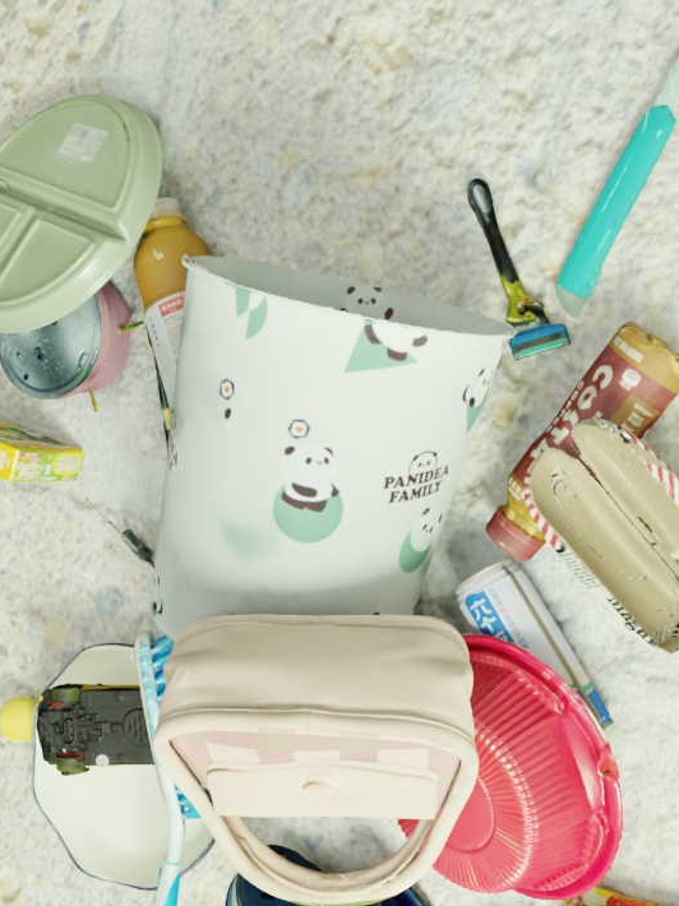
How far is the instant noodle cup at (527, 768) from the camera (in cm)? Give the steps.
Opposite edges: (494, 637), (494, 894)
True span parallel to the image plane ≈ 17.6 cm
Apparent span = 894 - 637 = 257 px
Focal length ≈ 1170 px
Distance from the camera = focal length · true span / apparent span = 1170 · 17.6 / 257 = 80.1 cm
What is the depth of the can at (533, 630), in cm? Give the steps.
Opposite edges: (501, 560), (603, 727)
True span parallel to the image plane ≈ 13.7 cm
Apparent span = √((603 - 501)² + (727 - 560)²) = 196 px
Distance from the camera = focal length · true span / apparent span = 1170 · 13.7 / 196 = 81.8 cm
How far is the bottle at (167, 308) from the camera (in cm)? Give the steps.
Opposite edges: (160, 198), (169, 416)
True span parallel to the image plane ≈ 17.7 cm
Apparent span = √((169 - 160)² + (416 - 198)²) = 218 px
Distance from the camera = focal length · true span / apparent span = 1170 · 17.7 / 218 = 95.0 cm
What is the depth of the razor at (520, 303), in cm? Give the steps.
Opposite edges: (479, 178), (531, 356)
True span parallel to the image plane ≈ 13.3 cm
Apparent span = √((531 - 479)² + (356 - 178)²) = 185 px
Distance from the camera = focal length · true span / apparent span = 1170 · 13.3 / 185 = 84.1 cm
